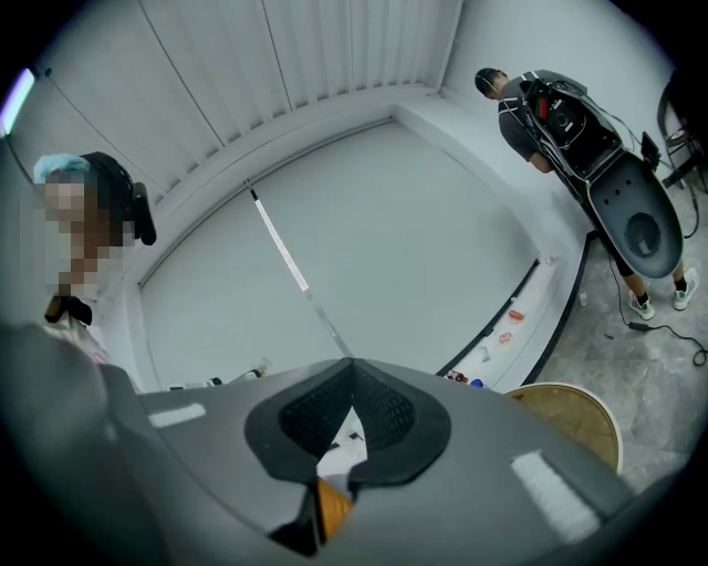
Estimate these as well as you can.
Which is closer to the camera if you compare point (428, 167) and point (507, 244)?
Closer: point (507, 244)

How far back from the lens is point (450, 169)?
I'd estimate 127.9 cm.

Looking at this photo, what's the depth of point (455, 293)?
I'd estimate 99.6 cm.

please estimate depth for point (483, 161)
The depth is 107.3 cm.

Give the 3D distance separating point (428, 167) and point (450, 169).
Somewhere around 22.7 cm.

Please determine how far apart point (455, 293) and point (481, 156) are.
Best guess: 128.3 cm.

